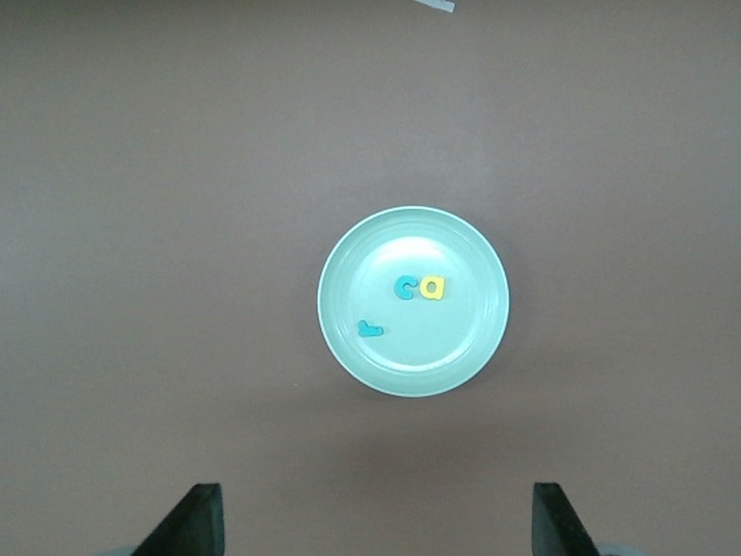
TCP lateral offset to the green plate located at 413,289 - 1.0 cm to the right.
EE vertical move in image to aim at the green plate located at 413,289 - Up.
the green plate located at 413,289 offset from the fingertips along pointing direction - 40.3 cm.
